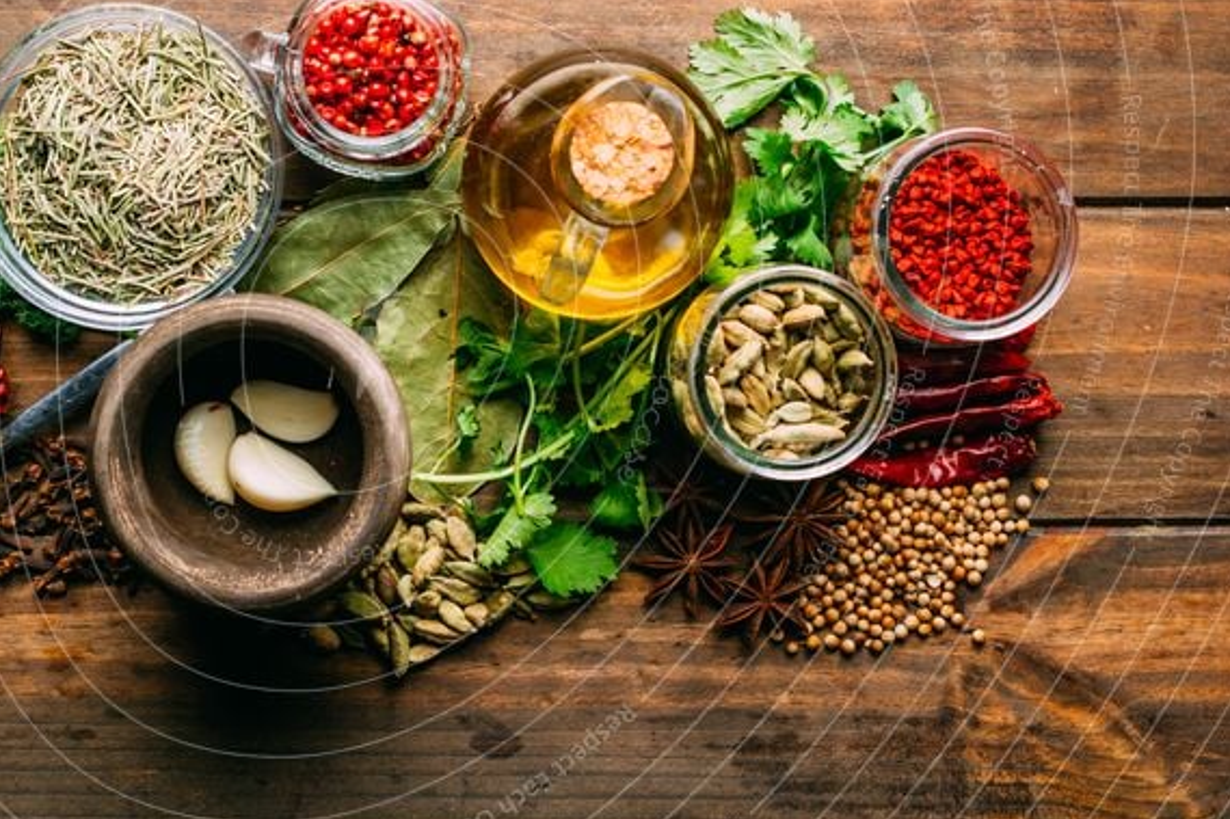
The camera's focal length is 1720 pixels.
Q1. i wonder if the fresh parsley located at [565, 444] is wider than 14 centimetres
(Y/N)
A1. N

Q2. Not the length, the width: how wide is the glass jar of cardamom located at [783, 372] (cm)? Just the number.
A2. 6.4

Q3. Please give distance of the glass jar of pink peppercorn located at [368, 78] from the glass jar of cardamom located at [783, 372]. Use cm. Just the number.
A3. 14.4

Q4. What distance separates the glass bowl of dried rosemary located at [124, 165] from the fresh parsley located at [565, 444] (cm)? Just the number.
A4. 15.1

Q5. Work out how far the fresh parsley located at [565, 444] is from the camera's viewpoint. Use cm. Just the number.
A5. 50.3

